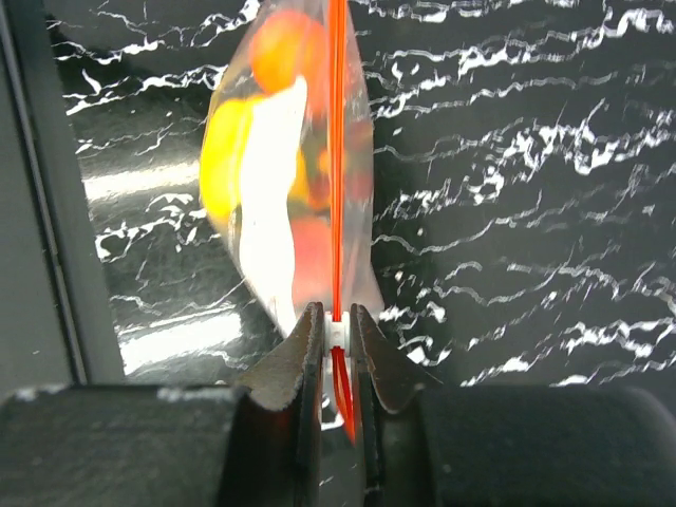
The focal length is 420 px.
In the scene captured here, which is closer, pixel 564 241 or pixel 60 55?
pixel 60 55

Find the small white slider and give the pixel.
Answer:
(338, 327)

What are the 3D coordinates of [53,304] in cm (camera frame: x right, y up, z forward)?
(-24.1, -3.9, 34.1)

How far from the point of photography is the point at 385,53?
41.4cm

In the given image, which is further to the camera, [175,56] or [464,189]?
[464,189]

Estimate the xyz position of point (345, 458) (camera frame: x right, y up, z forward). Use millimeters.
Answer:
(3, -187, 383)

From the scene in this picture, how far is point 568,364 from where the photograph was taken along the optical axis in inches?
17.20

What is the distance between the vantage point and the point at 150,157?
1.192 ft

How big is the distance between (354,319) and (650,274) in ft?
1.577

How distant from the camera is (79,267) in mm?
349

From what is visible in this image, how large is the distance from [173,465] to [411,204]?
1.293 feet

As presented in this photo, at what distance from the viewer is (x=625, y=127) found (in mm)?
470

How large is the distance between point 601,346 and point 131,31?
1.852 ft

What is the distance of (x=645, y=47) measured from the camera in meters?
0.482

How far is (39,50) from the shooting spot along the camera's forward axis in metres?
0.352

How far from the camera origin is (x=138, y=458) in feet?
0.100

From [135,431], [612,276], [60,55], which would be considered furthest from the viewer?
[612,276]

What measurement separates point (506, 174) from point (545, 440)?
1.459 ft
